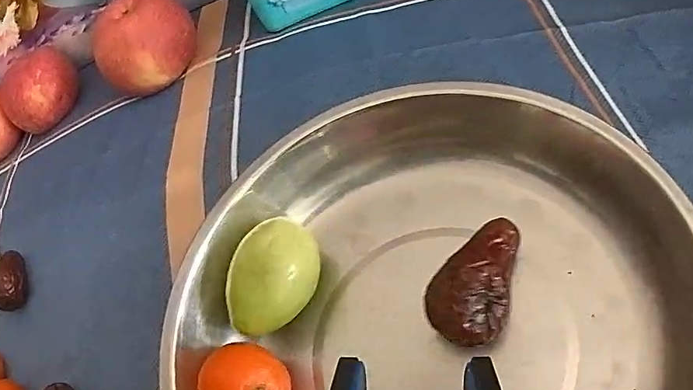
Prompt: With x counting up from the image's left edge, would assigning the green fruit located at x=273, y=275's x to the brown date by mistake give an x that is too large or too small?
Response: too small

Prompt: Which side of the brown date is the inner side, facing the green fruit located at x=273, y=275, in the image, left or right?
Response: left

